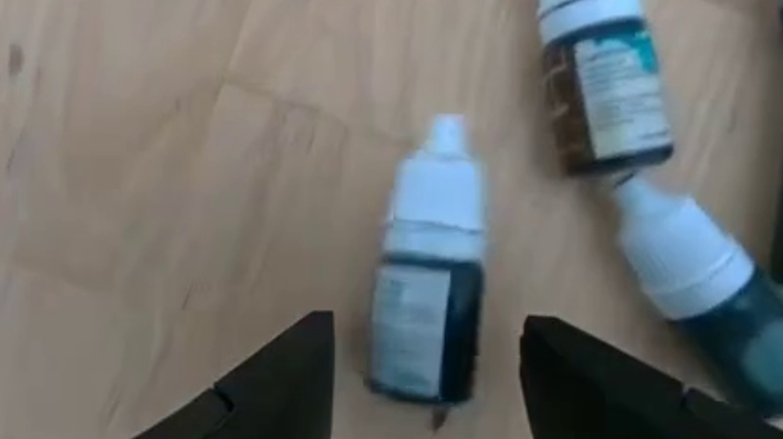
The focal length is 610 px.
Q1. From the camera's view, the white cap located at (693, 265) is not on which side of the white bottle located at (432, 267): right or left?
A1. Left.

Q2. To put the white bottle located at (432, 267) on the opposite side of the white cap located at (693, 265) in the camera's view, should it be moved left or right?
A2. Right.

